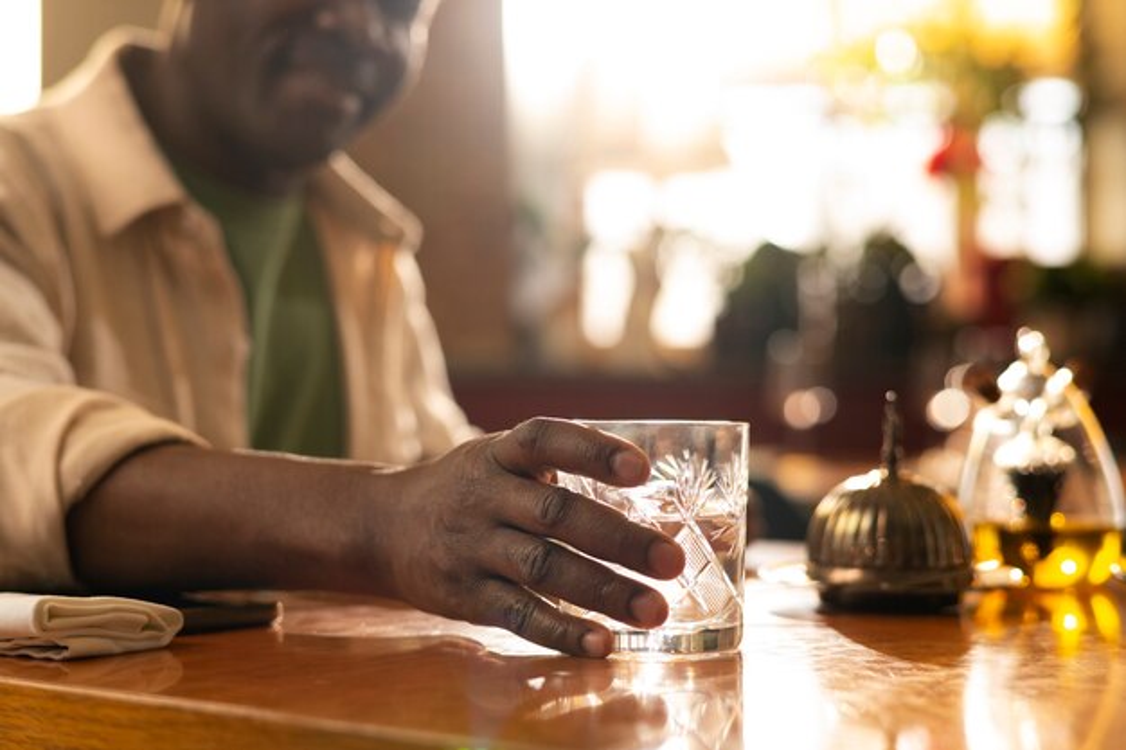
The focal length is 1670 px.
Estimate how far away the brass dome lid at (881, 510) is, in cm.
107.8
